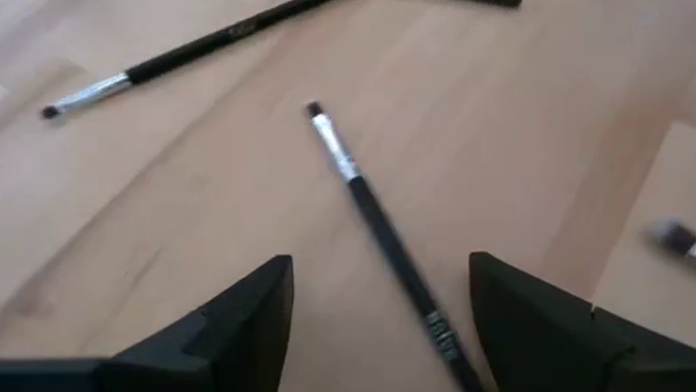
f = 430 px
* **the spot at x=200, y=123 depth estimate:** 14.3 cm.
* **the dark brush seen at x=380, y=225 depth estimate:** 11.3 cm.
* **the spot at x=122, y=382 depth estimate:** 3.8 cm.
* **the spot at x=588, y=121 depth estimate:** 12.0 cm.
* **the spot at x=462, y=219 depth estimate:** 11.2 cm.
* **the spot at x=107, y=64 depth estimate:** 16.8 cm.
